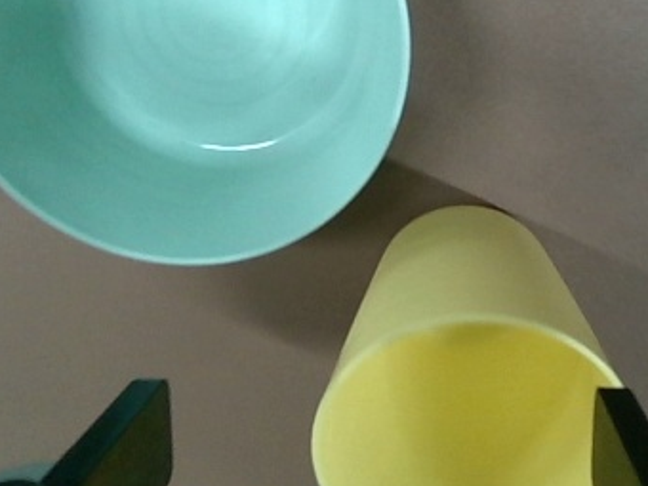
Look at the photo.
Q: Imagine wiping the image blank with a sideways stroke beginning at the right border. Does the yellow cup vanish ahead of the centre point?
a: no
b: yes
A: b
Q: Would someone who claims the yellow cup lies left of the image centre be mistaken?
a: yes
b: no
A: a
